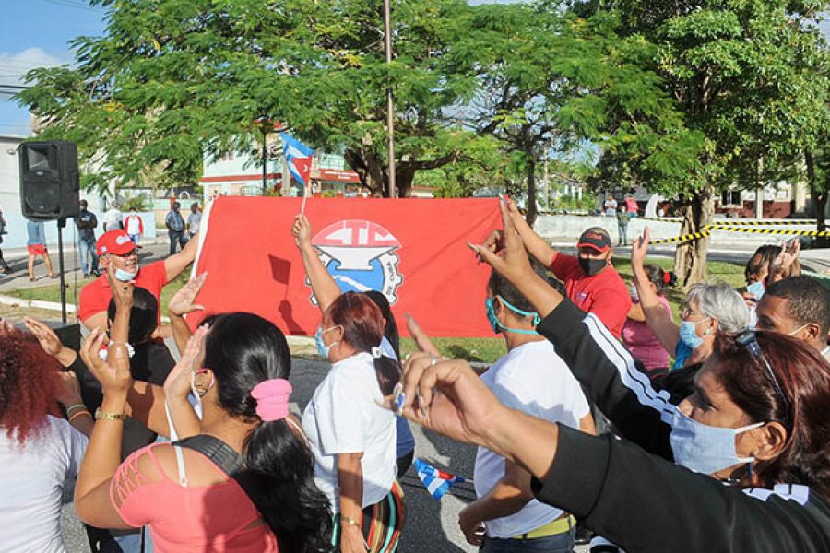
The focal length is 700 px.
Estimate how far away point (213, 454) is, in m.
2.193
